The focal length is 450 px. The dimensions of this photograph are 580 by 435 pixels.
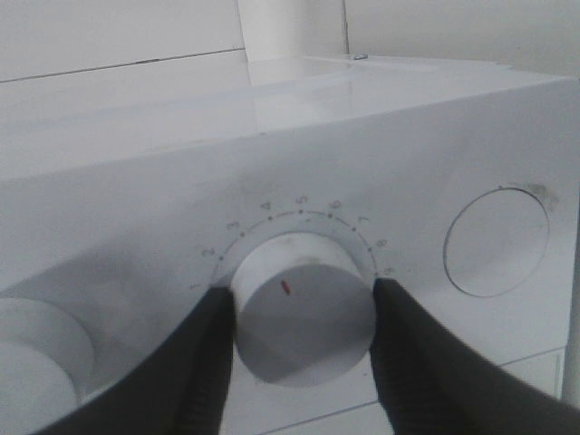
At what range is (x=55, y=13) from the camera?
2.164ft

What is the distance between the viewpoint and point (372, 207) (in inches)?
4.98

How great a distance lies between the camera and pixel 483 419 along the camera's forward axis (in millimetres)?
62

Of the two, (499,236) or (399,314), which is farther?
(499,236)

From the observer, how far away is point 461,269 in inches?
5.43

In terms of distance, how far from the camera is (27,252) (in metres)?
0.112

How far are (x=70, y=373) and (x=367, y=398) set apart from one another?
0.291 feet

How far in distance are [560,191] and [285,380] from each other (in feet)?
0.321

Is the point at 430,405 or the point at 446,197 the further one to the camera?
the point at 446,197

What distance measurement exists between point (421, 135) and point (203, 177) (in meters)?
0.060

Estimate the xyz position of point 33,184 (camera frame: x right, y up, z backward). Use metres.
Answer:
(-0.061, 0.004, -0.108)

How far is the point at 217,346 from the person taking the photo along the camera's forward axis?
99 mm

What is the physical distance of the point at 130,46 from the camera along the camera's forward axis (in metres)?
0.695

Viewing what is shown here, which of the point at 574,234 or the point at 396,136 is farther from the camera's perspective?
the point at 574,234

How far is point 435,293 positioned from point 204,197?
0.076 m

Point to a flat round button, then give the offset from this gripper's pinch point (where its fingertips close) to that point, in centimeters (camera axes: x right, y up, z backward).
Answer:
(497, 239), offset (5.8, 2.7, -2.1)

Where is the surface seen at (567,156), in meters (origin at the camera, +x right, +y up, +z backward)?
(0.082, 0.013, -0.135)

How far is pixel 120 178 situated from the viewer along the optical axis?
112 mm
